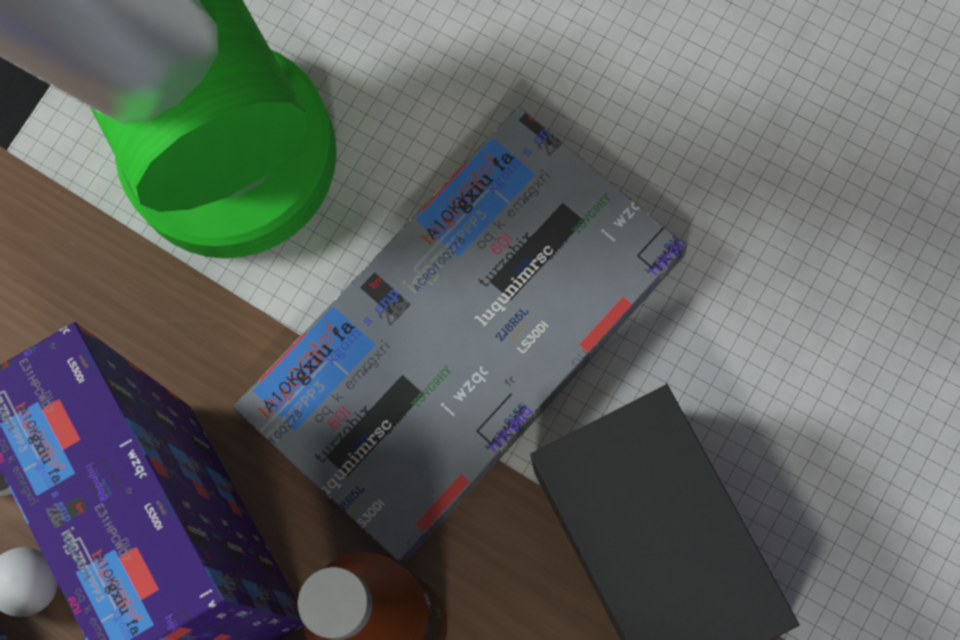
### Going by depth from the camera, is point (x=44, y=329) the nearer one relative to the box located at (x=659, y=528)?
no

### Give me the range from the camera to the ball located at (x=25, y=582). I need it in centimetres.
86.4 cm

### If I'm looking through this camera, how far away is the bottle located at (x=370, y=602) in centimetres?
66.8 cm

### Which has more distance from the camera: point (x=93, y=573) or point (x=292, y=111)?
point (x=292, y=111)

